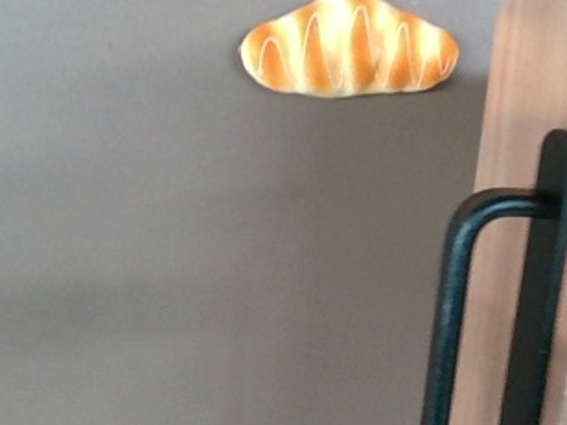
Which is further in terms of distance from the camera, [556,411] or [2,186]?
[2,186]

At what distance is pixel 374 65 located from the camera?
429 millimetres

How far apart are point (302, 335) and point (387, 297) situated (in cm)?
6.4

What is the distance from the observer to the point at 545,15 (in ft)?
0.736

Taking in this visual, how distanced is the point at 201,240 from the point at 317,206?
0.079 metres

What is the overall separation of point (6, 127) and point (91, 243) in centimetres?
8.8

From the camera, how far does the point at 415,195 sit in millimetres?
480

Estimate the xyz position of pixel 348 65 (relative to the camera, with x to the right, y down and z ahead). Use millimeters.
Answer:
(40, -89, 426)

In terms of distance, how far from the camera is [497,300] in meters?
0.249

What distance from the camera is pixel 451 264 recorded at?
0.215 meters

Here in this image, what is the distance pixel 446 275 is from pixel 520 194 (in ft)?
0.111

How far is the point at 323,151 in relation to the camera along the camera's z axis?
47.2 centimetres

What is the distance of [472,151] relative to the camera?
473mm

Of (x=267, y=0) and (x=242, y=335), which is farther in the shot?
(x=242, y=335)

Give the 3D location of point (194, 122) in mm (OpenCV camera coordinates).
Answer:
(-55, -58, 468)

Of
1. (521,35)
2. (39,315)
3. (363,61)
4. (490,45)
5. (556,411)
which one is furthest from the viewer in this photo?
(39,315)

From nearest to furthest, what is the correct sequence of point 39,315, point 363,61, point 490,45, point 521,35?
point 521,35
point 363,61
point 490,45
point 39,315

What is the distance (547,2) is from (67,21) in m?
0.320

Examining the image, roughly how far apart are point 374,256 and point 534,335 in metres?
0.279

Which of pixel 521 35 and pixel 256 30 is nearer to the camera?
pixel 521 35

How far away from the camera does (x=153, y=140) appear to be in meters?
0.471

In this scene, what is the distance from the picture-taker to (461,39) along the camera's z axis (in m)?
0.457

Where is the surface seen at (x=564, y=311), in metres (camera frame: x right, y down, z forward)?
(0.082, 0.029, 0.200)
